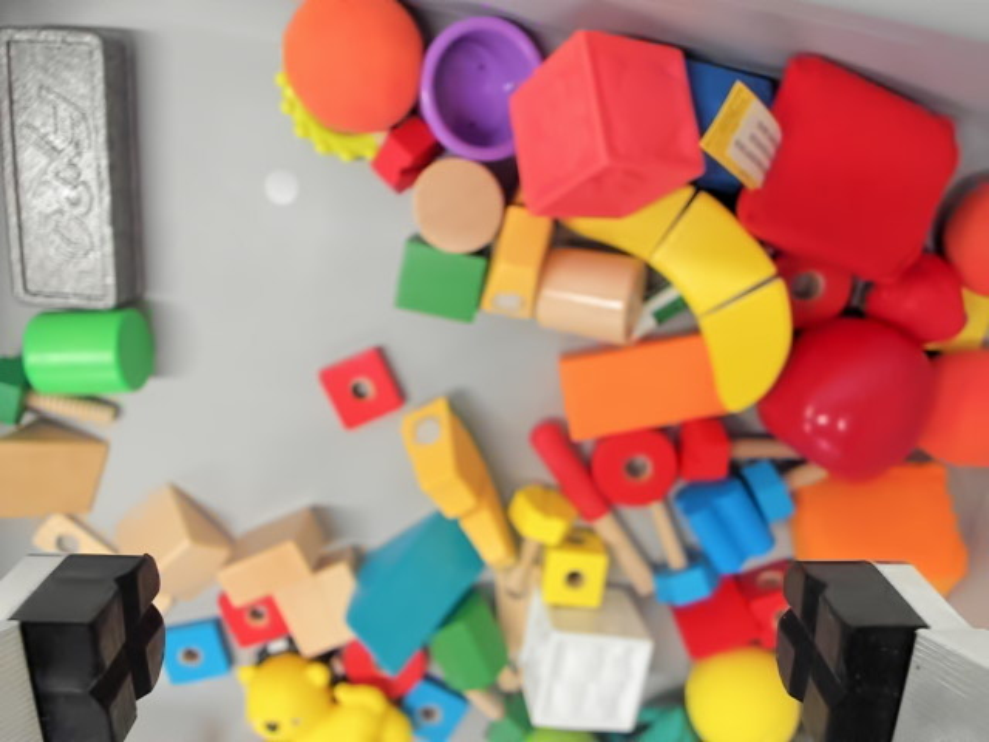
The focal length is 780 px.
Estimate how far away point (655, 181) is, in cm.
33.3
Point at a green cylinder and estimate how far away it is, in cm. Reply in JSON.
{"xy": [88, 353], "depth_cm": 37.9}
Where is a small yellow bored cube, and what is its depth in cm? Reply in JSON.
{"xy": [572, 569], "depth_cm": 42.6}
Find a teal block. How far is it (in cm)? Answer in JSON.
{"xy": [410, 586], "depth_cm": 41.8}
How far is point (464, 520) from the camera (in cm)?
40.8
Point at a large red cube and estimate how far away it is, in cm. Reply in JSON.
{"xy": [604, 124], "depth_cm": 30.2}
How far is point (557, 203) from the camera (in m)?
0.334
